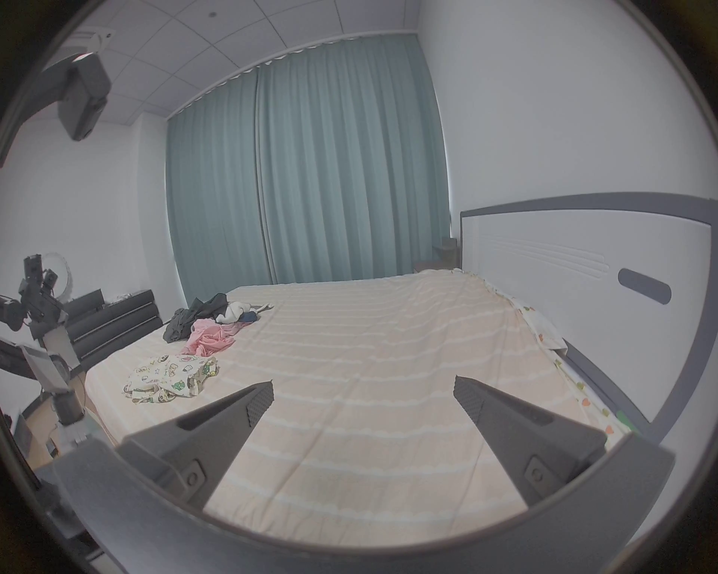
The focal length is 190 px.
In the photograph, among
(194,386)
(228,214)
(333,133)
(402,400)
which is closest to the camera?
(402,400)

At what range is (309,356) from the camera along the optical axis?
0.60 metres

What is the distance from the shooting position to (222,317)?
75.9 centimetres

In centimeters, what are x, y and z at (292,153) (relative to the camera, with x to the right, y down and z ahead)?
(-61.9, -124.7, 152.7)

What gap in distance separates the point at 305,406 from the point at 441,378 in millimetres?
321

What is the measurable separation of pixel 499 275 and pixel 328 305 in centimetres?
89.3

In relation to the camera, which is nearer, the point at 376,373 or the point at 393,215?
the point at 376,373

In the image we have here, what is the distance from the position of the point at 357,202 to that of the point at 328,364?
1.44m

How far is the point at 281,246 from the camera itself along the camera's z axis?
1804mm

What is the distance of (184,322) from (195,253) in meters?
1.84

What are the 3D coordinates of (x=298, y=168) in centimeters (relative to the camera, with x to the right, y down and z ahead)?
(-55.3, -109.7, 157.6)

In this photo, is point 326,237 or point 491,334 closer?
point 491,334

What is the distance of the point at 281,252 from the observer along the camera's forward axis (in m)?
1.82

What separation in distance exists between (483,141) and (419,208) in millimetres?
843

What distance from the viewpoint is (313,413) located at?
1.238 ft

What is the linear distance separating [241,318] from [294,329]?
300mm

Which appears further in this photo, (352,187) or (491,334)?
(352,187)

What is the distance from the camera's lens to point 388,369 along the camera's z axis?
49.9 cm

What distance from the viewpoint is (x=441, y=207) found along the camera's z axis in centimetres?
156.5

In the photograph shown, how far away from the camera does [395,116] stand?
1.37m

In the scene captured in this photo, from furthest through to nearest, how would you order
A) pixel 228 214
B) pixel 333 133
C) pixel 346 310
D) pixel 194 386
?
pixel 228 214
pixel 333 133
pixel 346 310
pixel 194 386

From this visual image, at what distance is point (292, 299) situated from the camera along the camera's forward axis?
1195 mm

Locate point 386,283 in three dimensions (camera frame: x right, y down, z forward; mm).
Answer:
(186, -22, 1290)
